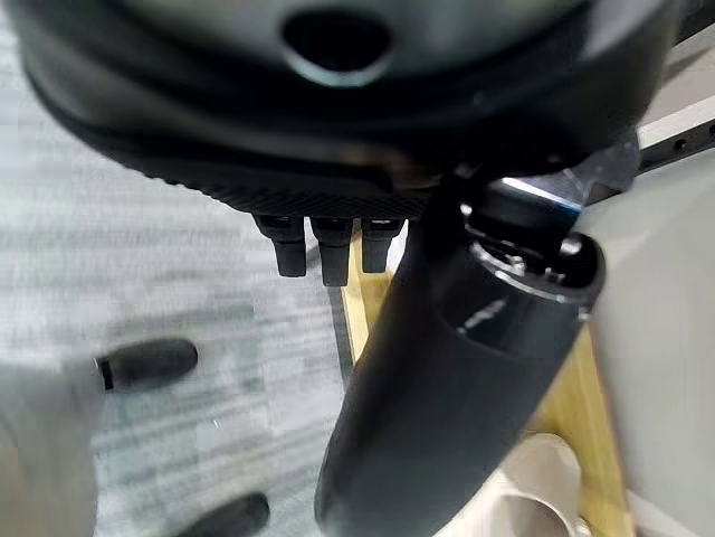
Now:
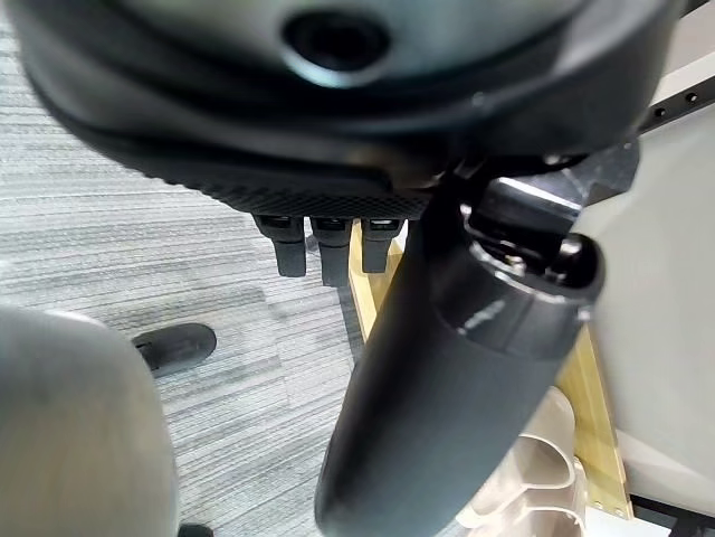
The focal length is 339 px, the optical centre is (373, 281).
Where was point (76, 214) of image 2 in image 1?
[66, 216]
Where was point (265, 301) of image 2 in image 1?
[254, 319]
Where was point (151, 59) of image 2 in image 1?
on the gripper
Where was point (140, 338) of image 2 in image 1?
[114, 350]
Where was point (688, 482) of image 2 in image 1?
out of view
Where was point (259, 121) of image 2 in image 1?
on the gripper
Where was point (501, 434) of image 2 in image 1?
on the gripper
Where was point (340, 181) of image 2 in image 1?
on the gripper
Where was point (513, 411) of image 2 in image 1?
on the gripper
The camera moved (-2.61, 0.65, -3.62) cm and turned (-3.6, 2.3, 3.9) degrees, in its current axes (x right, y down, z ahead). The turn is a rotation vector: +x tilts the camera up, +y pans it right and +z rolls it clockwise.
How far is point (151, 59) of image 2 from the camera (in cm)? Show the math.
Same point in image 1: it moves with the camera, so can't triangulate
Depth ~ 4.3 cm
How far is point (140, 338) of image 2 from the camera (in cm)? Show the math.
Same point in image 1: (114, 350)
Lens distortion: small
Without the rotation = (114, 350) rotated by (3.6, -2.3, -3.9) degrees = (100, 348)
Parallax in x = 100 - 140 = -40 px
Pixels from centre = 100 - 373 = -273 px
Depth = (focal length * move right - pixels from centre * move ahead) / parallax = (339 * (-2.61) - (-273) * (-3.62)) / (-40) = (-884.79 - 988.26) / (-40) = -1873.05 / (-40) = 46.8 cm
